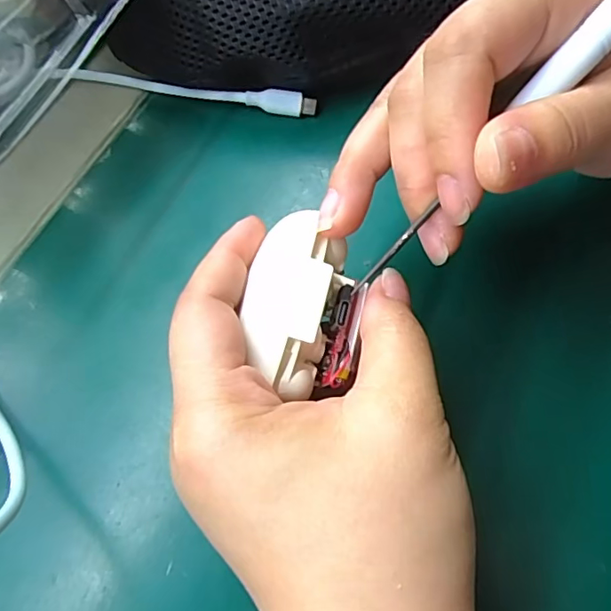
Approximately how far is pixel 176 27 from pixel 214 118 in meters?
0.044

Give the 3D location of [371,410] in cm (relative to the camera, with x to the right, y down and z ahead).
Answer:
(1.7, 2.6, 13.5)

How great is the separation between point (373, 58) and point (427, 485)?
0.200m

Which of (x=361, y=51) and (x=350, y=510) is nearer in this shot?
(x=350, y=510)

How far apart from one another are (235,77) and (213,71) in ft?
0.035

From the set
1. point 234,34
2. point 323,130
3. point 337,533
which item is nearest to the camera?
point 337,533

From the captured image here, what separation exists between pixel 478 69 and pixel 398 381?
0.270 feet

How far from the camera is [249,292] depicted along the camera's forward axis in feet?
0.539

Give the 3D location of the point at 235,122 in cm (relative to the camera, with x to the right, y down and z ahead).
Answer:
(-3.5, -9.1, 26.8)

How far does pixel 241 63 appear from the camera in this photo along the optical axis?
9.60 inches

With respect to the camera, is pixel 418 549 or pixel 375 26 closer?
pixel 418 549

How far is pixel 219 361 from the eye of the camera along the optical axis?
0.461ft

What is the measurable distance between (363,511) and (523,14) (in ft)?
0.424

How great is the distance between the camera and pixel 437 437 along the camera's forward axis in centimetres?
13.3

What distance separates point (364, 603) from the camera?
0.116 metres

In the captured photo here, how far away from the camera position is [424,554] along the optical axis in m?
0.120

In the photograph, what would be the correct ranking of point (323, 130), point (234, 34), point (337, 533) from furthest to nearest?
point (323, 130) → point (234, 34) → point (337, 533)

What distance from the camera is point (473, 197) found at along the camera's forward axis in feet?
0.480

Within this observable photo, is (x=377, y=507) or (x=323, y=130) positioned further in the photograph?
(x=323, y=130)

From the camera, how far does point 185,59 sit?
9.75 inches

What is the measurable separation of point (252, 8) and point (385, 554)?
217 mm

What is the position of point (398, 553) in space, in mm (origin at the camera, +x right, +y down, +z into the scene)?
(21, 55, 119)

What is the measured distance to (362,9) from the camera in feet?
0.760
